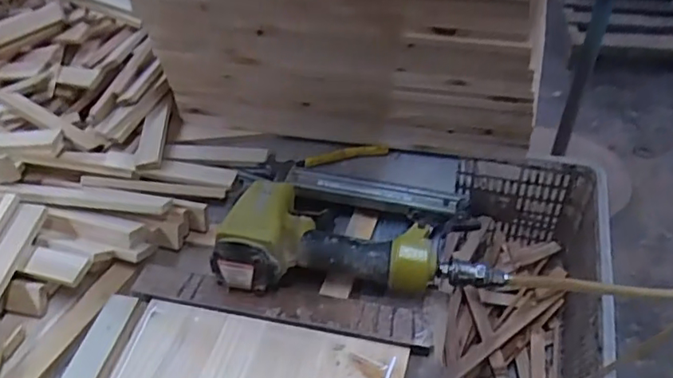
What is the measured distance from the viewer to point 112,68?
721 millimetres

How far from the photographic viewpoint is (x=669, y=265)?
1.381 meters

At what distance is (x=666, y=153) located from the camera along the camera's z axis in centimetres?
161.0

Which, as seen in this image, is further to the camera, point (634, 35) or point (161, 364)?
point (634, 35)

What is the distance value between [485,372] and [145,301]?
2.628 ft

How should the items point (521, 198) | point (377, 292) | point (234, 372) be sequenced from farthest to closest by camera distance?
point (521, 198) > point (377, 292) > point (234, 372)

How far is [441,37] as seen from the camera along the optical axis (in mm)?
548

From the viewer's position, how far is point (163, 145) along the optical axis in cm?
68.4

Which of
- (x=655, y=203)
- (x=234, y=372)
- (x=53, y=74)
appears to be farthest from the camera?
(x=655, y=203)

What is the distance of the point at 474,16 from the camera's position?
53.0 centimetres

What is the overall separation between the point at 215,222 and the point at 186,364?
16.8cm

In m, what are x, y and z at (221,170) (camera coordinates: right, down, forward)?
(-0.134, -0.022, 0.656)

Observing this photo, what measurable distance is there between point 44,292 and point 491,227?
3.389ft

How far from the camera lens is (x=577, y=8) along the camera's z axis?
211.9cm

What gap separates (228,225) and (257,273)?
0.050 m

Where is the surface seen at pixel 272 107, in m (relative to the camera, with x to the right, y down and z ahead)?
(-0.076, -0.096, 0.665)

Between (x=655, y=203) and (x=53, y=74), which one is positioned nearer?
(x=53, y=74)

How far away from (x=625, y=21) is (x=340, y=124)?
1772 millimetres

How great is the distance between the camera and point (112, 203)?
575 millimetres

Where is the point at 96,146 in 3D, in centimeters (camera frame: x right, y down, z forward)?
(-29.8, -5.3, 69.8)

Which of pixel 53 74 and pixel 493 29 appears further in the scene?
pixel 53 74

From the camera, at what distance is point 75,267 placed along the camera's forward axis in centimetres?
51.4

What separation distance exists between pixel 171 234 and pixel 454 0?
35.9 centimetres
